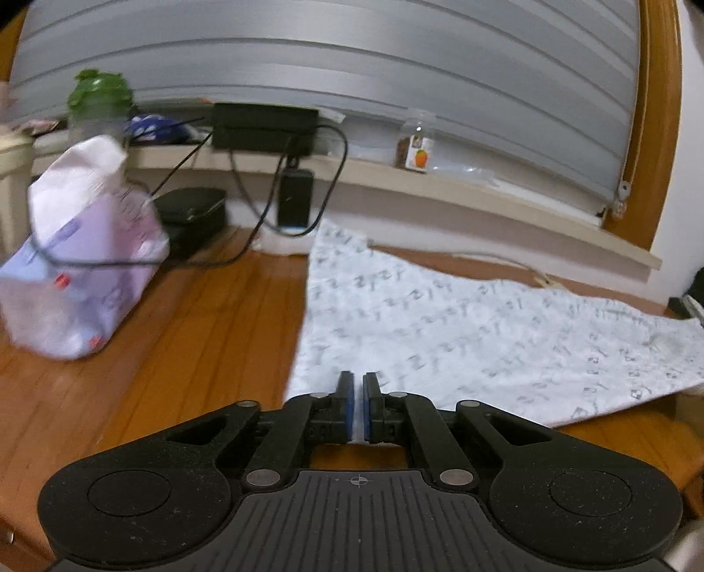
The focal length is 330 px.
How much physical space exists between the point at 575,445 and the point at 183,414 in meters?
0.170

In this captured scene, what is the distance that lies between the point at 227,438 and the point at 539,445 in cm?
7.6

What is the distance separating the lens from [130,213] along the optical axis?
21.3cm

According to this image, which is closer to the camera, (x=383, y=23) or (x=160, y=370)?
(x=160, y=370)

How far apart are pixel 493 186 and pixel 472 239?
0.101m

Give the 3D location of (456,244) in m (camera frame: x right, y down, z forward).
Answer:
(0.142, -0.084, 0.479)

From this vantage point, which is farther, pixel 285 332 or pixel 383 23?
pixel 383 23

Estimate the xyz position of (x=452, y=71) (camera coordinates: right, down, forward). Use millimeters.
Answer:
(140, -356, 407)

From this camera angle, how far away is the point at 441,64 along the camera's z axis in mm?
401

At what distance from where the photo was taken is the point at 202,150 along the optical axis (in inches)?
13.30

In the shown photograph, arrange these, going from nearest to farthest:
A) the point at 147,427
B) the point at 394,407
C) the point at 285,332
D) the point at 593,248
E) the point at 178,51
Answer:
the point at 394,407
the point at 147,427
the point at 285,332
the point at 178,51
the point at 593,248

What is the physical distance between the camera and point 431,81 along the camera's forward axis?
1.360 ft

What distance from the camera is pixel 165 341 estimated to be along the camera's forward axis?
0.193 m

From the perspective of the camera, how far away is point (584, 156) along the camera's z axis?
1.606 ft

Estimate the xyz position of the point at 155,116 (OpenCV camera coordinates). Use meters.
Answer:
(-0.286, -0.257, 0.340)

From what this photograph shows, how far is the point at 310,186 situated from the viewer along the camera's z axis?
0.344 metres

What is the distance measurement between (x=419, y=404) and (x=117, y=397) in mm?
161

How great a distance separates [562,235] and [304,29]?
53.5cm

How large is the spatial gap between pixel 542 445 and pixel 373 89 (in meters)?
0.491

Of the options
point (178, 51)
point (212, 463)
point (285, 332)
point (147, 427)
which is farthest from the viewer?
point (178, 51)

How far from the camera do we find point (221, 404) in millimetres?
161

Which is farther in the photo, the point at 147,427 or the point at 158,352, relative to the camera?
the point at 158,352

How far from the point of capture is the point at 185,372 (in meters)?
0.174
